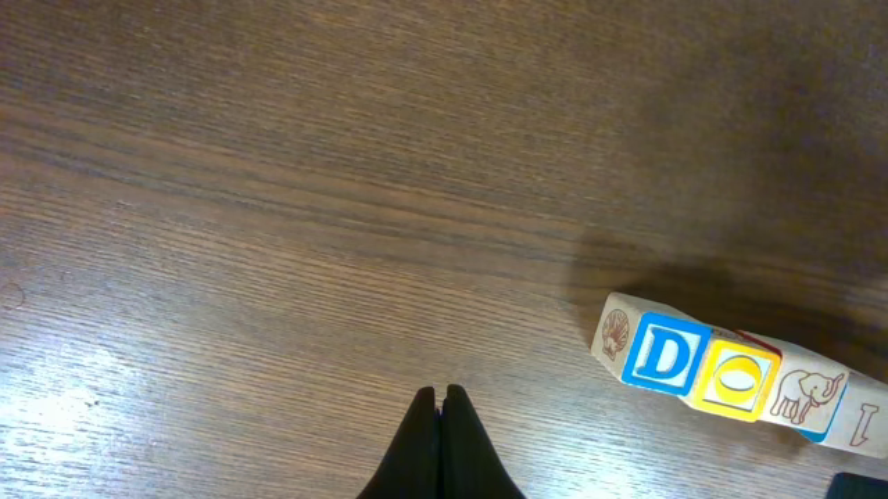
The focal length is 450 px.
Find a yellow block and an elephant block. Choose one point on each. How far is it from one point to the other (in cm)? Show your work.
Yellow block: pixel (741, 366), depth ≈ 17.6 cm
Elephant block: pixel (652, 340), depth ≈ 17.2 cm
Offset across the image ≈ 3.9 cm
Depth offset = 17.6 − 17.2 = 0.4 cm
Straight-line distance = √(offset across the image² + depth offset²) = √(3.9² + 0.4²) = 3.9 cm
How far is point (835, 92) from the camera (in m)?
0.193
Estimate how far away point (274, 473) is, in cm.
20.2
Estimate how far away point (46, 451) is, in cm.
19.3
